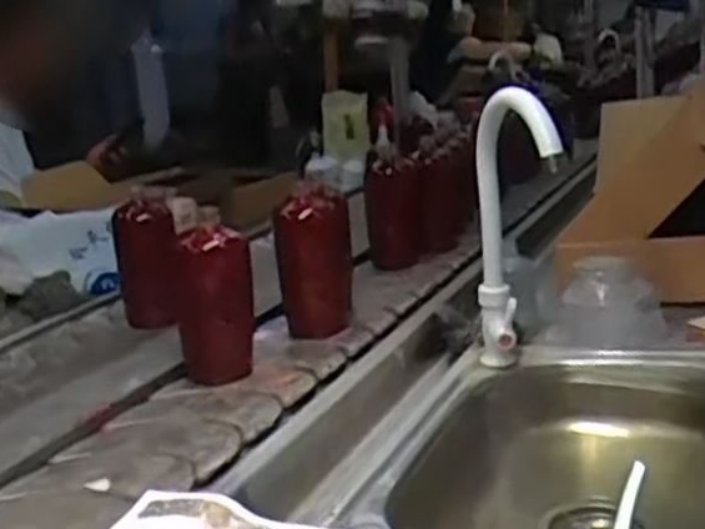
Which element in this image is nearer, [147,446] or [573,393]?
[147,446]

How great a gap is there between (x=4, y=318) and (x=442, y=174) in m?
0.72

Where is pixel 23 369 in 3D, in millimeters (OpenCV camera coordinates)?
(-422, 135, 1165)

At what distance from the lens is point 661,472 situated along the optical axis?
0.93 metres

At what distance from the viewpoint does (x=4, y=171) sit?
7.341 feet

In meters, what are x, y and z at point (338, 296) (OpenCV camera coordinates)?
(-0.018, 0.042, 1.199)

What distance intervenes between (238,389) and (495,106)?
41.4 cm

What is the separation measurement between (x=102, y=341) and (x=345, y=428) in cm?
45.2

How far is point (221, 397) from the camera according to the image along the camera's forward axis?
1.00 meters

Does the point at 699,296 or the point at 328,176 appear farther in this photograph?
the point at 328,176

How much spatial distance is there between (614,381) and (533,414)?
0.11 m

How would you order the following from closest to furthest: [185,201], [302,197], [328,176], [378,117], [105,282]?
1. [302,197]
2. [105,282]
3. [185,201]
4. [328,176]
5. [378,117]

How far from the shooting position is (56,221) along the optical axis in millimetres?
1614

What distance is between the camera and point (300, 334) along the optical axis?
1.19 meters

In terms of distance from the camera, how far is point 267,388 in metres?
0.99

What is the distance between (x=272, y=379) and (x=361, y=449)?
0.13m

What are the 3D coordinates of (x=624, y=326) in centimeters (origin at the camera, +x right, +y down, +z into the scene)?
(32.2, 7.3, 108.1)

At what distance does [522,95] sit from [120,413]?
1.708ft

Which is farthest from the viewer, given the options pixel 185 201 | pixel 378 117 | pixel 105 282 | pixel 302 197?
pixel 378 117

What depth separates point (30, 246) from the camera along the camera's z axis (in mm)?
1575

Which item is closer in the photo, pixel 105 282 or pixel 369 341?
pixel 369 341

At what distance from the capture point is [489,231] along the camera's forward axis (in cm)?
105.2

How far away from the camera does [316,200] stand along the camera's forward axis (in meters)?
1.16
